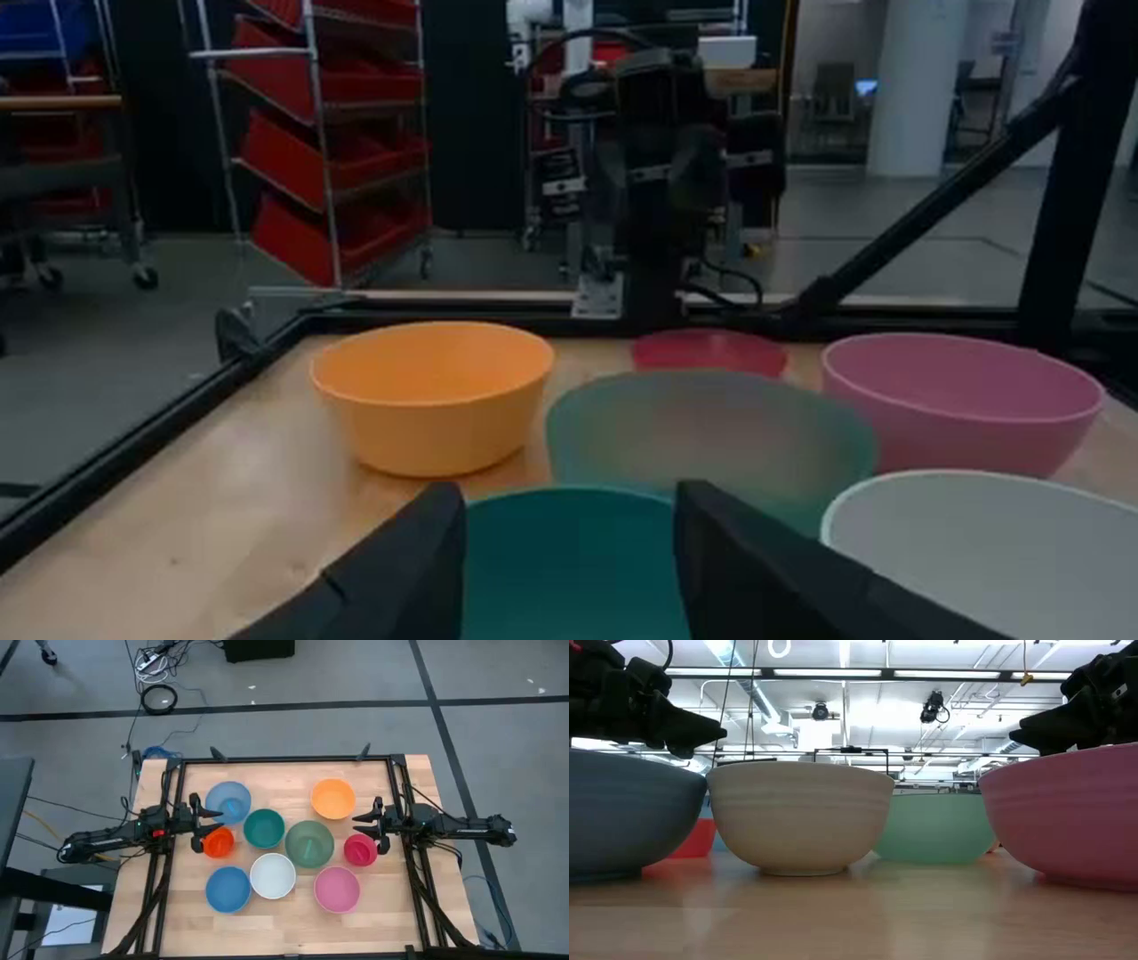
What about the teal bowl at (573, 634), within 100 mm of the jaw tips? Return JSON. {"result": false}
